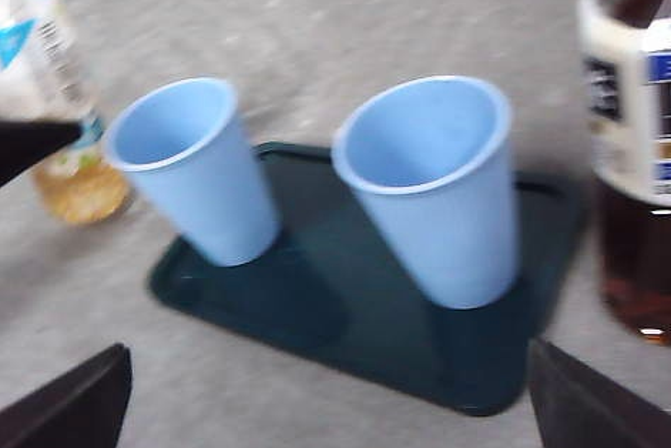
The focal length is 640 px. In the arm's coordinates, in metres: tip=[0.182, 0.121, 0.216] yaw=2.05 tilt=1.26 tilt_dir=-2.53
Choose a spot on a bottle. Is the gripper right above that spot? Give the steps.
Bottle: pixel (14, 39)
Spot straight below the gripper: below the picture
Gap right in the picture ≈ -0.211 m
Gap up in the picture ≈ 0.298 m
Picture right, in the arm's axes = (cos(yaw), sin(yaw)) = (cos(2.05), sin(2.05)) = (-0.461, 0.887)
Picture up, in the arm's axes = (-sin(yaw), cos(yaw)) = (-0.887, -0.461)
Move = gap right × picture right + gap up × picture up = -0.211 × (-0.461, 0.887) + 0.298 × (-0.887, -0.461) = (-0.167, -0.325) m
Target = tip + move = (0.182, 0.121) + (-0.167, -0.325) = (0.015, -0.204) m
Distance to move = √((-0.167)² + (-0.325)²) = 0.365 m
Lined up (within 0.02 m)? 0.365 ≥ 0.02, so no
